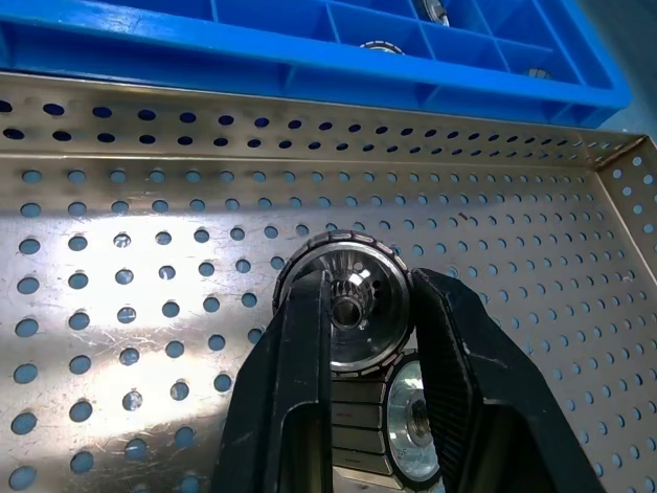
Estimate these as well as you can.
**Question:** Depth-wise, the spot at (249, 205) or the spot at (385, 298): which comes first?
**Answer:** spot at (385, 298)

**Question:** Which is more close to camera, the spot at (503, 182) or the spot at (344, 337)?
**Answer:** spot at (344, 337)

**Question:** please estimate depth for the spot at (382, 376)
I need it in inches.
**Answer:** 4

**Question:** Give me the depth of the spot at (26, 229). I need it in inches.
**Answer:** 6

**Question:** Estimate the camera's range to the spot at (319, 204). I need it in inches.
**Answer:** 8

